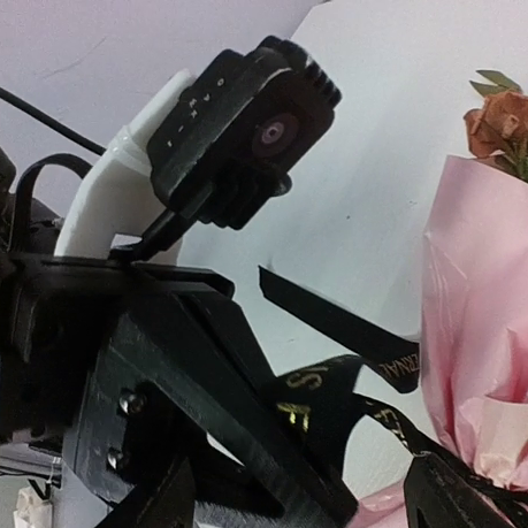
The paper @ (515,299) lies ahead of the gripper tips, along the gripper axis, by 80 mm.
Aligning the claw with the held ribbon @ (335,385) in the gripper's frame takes 7 mm to the right and 18 mm up.
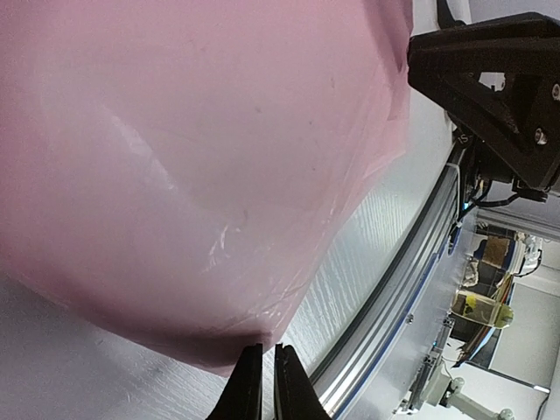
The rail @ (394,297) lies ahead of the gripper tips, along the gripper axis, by 106 mm.
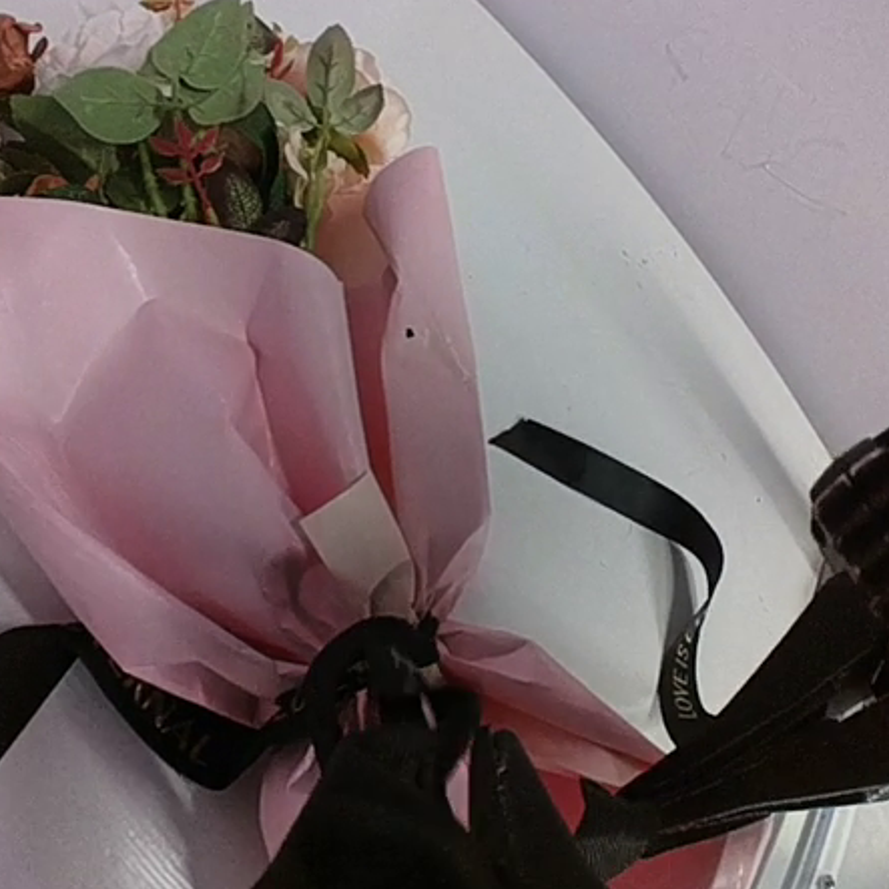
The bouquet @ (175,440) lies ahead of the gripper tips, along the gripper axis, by 77 mm.
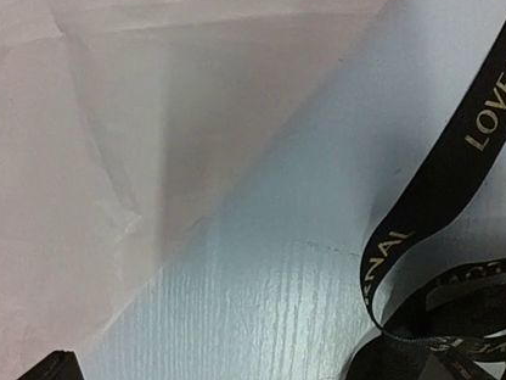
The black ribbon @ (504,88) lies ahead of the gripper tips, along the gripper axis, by 89 mm.
